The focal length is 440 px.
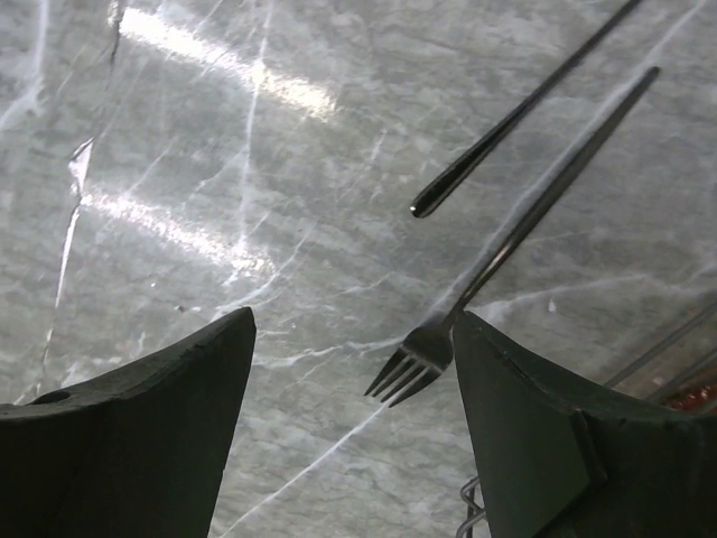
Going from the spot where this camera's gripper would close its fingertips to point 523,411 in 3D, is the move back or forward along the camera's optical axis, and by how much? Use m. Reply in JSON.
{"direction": "back", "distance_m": 0.066}

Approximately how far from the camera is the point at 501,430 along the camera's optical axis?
0.097 meters

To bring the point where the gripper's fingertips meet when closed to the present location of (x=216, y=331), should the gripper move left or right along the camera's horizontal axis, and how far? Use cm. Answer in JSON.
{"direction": "left", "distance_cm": 3.6}

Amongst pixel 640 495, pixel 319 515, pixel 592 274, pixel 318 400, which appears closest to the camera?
pixel 640 495

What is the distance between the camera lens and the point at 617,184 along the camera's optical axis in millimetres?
216

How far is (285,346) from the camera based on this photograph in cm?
25.3

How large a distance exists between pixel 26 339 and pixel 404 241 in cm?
23.5

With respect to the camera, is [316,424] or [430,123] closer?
[430,123]

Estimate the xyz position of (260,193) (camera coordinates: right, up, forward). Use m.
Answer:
(-0.055, 0.038, 0.229)

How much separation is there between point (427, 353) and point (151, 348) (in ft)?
0.530

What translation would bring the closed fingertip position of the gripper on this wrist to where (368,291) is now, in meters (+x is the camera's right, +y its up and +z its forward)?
(0.006, 0.005, 0.091)

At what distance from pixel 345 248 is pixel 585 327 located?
0.137 meters

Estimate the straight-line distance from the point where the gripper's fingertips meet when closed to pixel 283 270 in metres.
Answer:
0.101

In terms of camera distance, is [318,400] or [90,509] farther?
[318,400]

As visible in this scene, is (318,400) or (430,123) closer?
(430,123)

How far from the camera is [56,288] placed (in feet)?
0.827

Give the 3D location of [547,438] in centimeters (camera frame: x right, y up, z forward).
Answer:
(3.0, -2.8, 7.2)

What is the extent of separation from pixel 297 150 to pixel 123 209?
101mm

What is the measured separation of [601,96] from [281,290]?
0.187 meters

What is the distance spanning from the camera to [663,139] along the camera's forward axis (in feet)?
0.686

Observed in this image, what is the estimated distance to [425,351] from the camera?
0.764 ft

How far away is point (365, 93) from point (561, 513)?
191 mm

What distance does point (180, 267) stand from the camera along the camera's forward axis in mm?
244

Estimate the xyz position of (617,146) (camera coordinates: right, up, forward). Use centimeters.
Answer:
(12.1, 5.8, 21.1)

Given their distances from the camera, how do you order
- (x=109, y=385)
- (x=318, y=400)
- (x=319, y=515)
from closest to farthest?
(x=109, y=385) → (x=318, y=400) → (x=319, y=515)

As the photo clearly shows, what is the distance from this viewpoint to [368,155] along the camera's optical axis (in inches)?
8.67

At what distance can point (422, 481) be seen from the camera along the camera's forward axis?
274 millimetres
